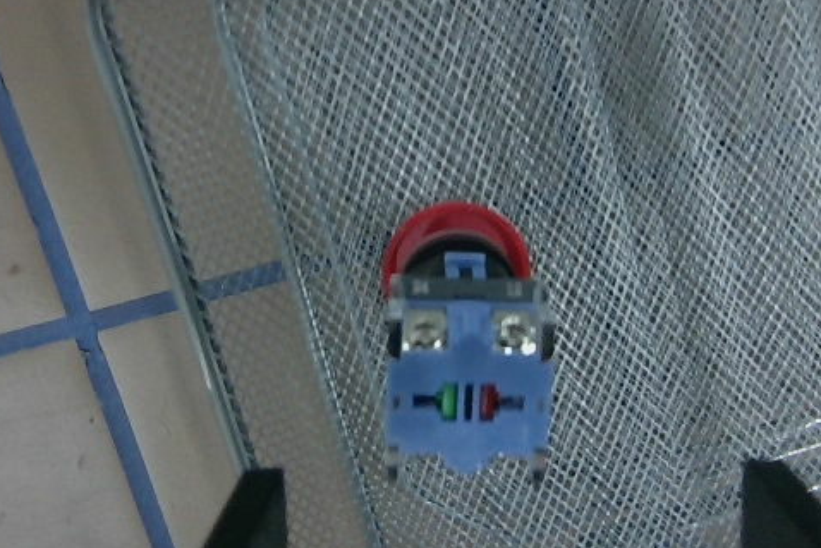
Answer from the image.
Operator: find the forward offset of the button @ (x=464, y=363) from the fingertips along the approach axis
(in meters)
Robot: 0.057 meters
